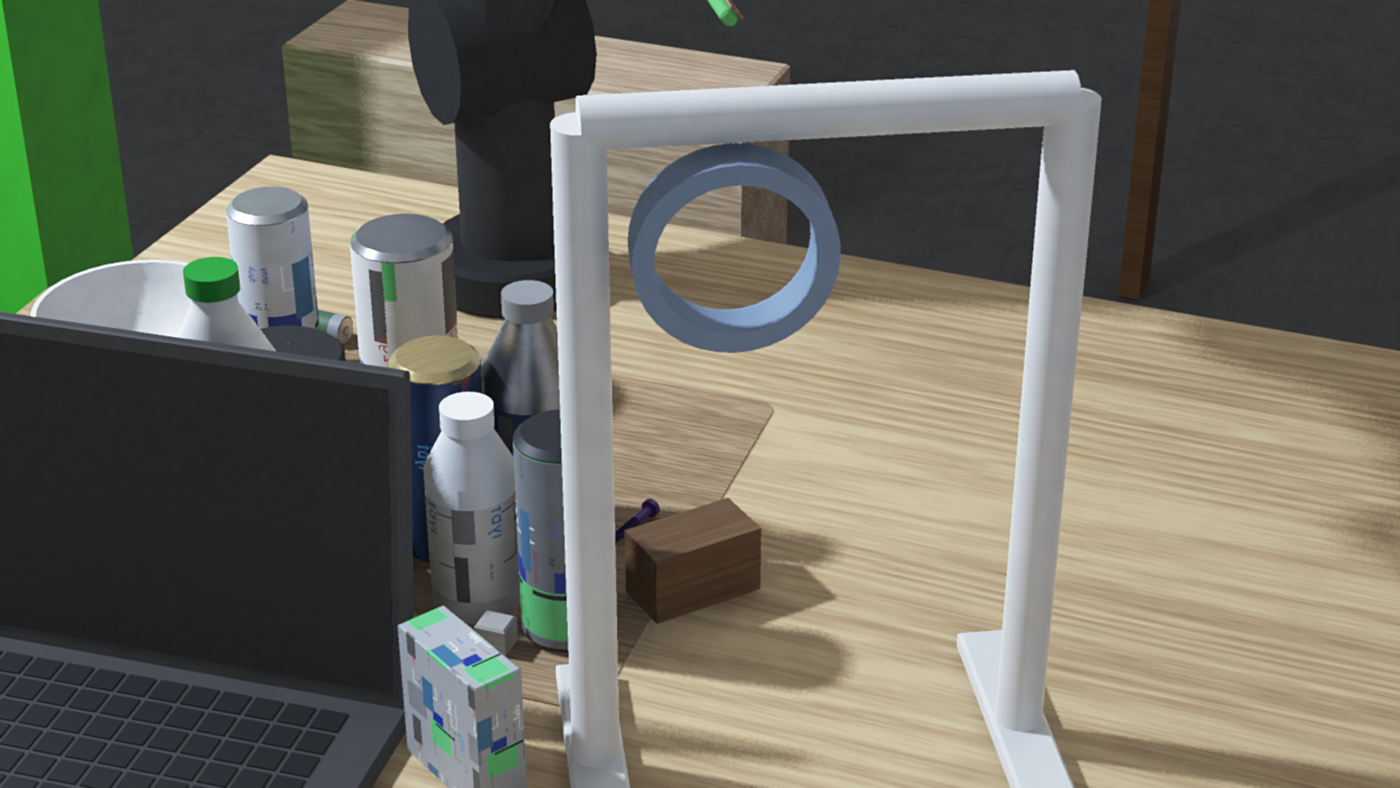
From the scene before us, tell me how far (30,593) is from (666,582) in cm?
35.6

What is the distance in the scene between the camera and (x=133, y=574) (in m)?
1.271

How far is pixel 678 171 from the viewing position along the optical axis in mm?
1047

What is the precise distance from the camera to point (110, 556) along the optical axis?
127.0 cm

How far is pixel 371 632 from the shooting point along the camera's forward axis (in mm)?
1242

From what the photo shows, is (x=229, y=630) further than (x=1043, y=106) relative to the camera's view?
Yes

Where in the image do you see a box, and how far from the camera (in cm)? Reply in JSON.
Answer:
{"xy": [461, 704], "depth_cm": 117.2}

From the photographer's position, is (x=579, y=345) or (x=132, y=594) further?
(x=132, y=594)

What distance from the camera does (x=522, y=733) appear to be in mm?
1190

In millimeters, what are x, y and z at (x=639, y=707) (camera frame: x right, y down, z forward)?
(-33, 173, 1277)

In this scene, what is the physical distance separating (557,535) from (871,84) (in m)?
0.349

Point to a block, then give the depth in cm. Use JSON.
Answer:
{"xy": [498, 630], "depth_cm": 130.7}

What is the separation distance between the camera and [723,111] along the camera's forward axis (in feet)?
3.400

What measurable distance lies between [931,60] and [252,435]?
3442 mm

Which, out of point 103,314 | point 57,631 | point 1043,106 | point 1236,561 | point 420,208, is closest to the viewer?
point 1043,106

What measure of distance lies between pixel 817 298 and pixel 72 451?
0.437 metres

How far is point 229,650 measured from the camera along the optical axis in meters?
1.272

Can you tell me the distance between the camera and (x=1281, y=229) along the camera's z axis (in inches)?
152.99

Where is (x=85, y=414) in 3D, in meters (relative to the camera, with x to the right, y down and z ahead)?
(-0.328, 0.011, 1.239)
